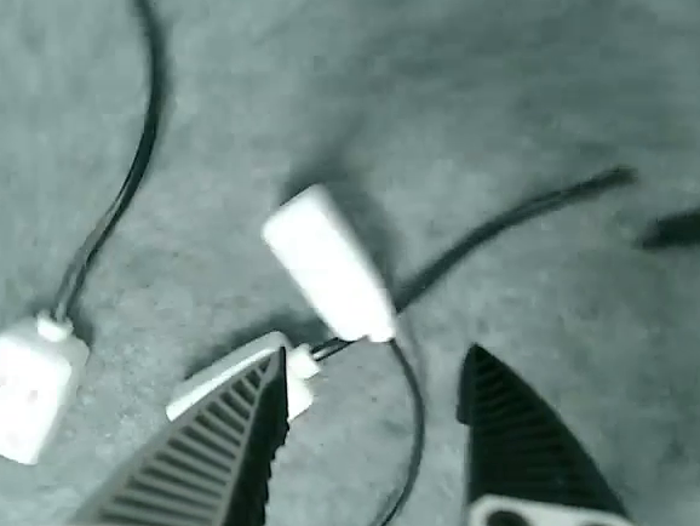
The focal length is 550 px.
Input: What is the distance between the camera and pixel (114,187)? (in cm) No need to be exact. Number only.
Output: 19
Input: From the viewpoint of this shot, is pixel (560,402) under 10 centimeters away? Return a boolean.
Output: False
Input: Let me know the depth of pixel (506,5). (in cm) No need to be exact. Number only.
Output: 18
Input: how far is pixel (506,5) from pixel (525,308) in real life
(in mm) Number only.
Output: 105
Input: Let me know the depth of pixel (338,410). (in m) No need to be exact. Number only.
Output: 0.22
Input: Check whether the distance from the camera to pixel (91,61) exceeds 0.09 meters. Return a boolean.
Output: True
